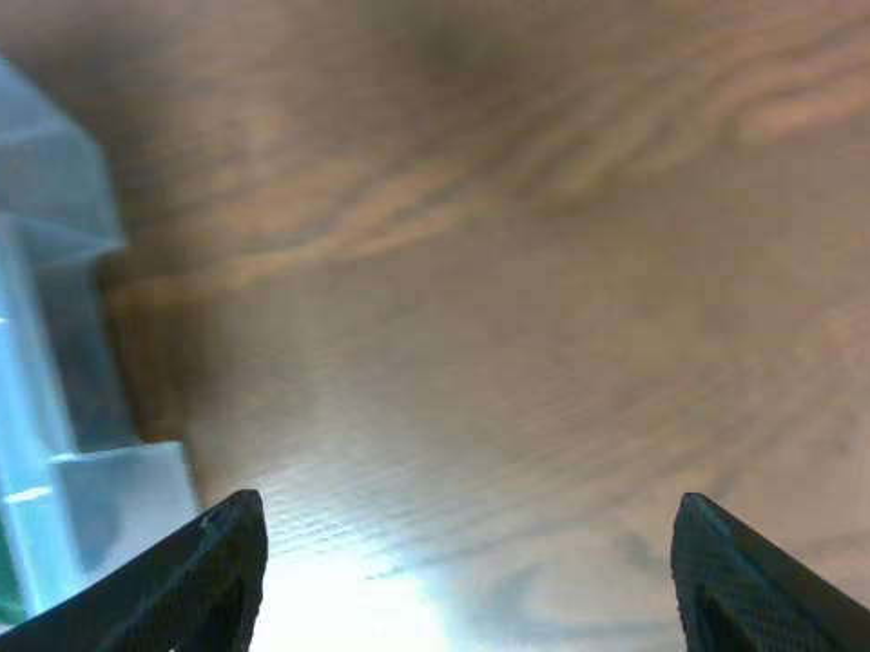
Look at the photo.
What left-right shift would put the TCP in line with the container at pixel [20, 364]? In centimeters, please.
Left: 13.3 cm.
how far forward must the claw go to be level with the container at pixel [20, 364]
In centimeters, please.
Approximately 7.9 cm.
